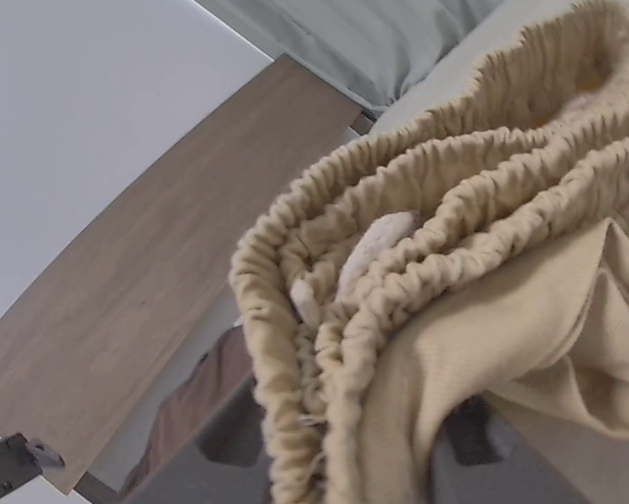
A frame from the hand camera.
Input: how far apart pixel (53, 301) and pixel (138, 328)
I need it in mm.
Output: Around 230 mm.
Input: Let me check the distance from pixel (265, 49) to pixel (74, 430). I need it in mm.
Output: Around 1381 mm.
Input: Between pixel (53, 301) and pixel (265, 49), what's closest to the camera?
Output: Pixel (53, 301).
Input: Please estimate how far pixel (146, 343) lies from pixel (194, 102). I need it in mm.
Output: Around 785 mm.
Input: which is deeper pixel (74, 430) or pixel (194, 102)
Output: Pixel (194, 102).
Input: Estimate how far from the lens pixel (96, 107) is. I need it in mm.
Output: Around 1033 mm.
